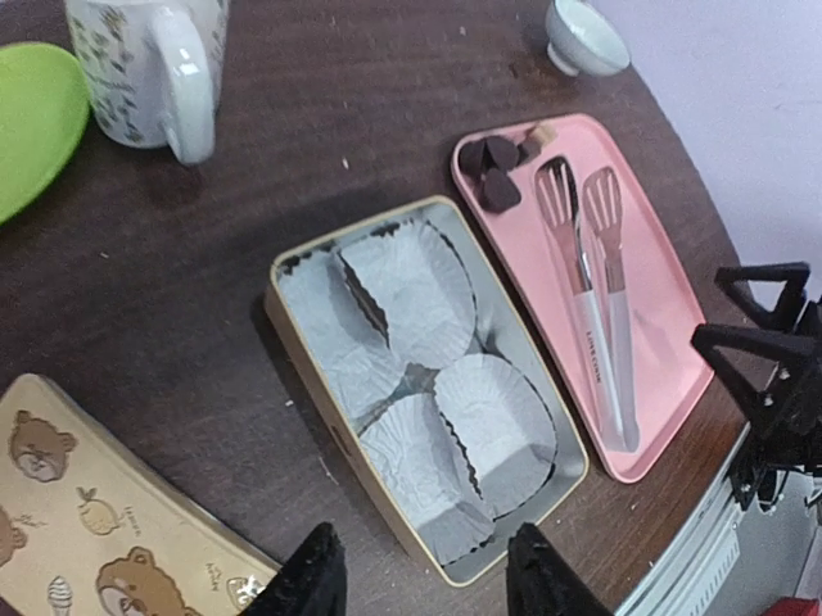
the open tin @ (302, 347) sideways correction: Left by 2.3 in.
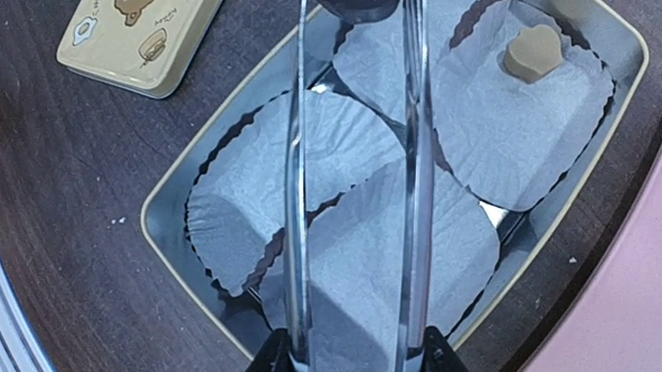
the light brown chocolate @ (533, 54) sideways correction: Right by 3.2 in.
